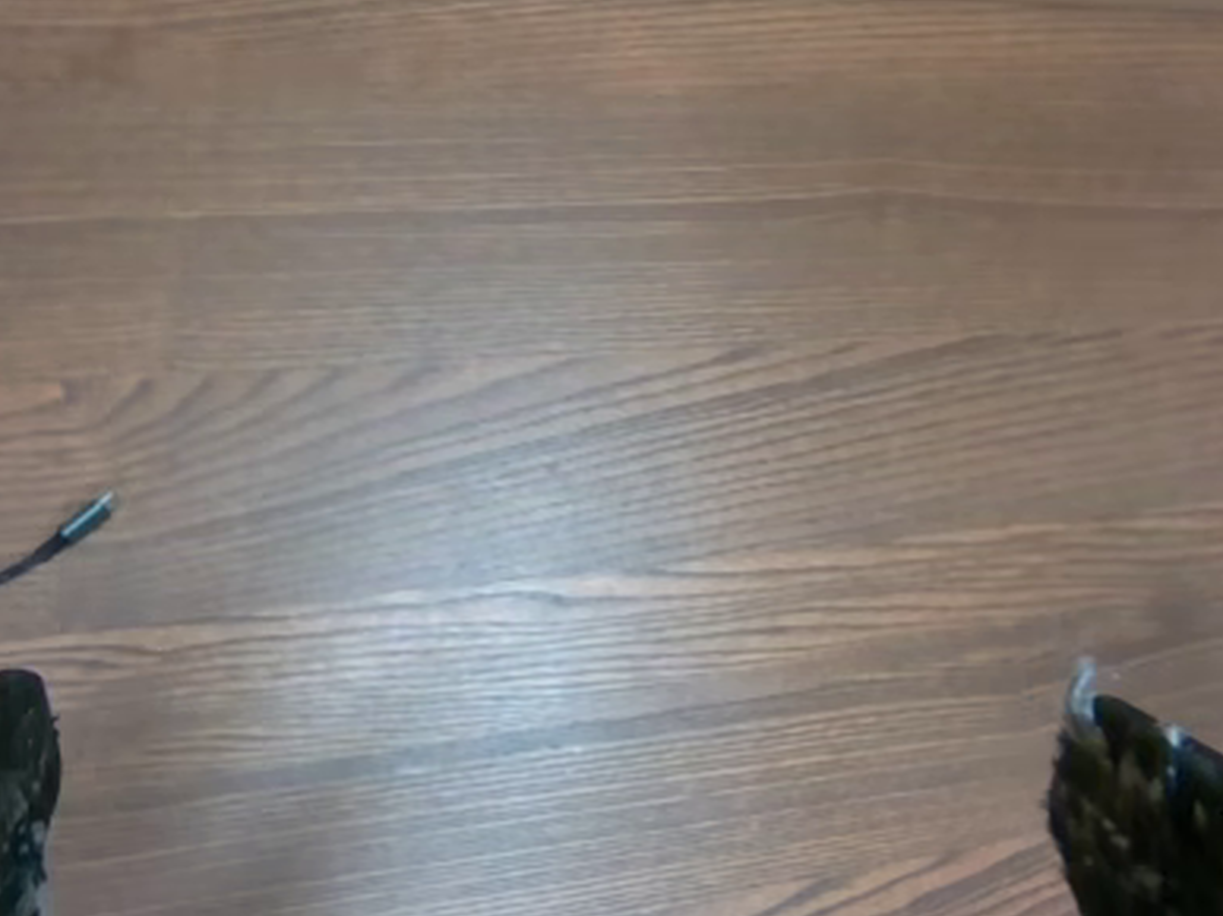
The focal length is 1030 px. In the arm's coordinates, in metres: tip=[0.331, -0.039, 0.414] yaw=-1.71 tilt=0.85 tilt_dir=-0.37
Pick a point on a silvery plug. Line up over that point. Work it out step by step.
Silvery plug: at (83, 522)
Where the gripper would land: (339, 754)
Error right in the image: about -0.126 m
Error up in the image: about 0.101 m
Image right, in the arm's axes = (cos(yaw), sin(yaw)) = (cos(-1.71), sin(-1.71)) = (-0.139, -0.990)
Image up, in the arm's axes = (-sin(yaw), cos(yaw)) = (0.990, -0.139)
Move = error right * image right + error up * image up = -0.126 * (-0.139, -0.990) + 0.101 * (0.990, -0.139) = (0.118, 0.111) m
Target = tip + move = (0.331, -0.039) + (0.118, 0.111) = (0.449, 0.072) m
Distance to move = sqrt(0.118^2 + 0.111^2) = 0.162 m
Lined up to begin with (within 0.02 m)? 0.162 >= 0.02, so no
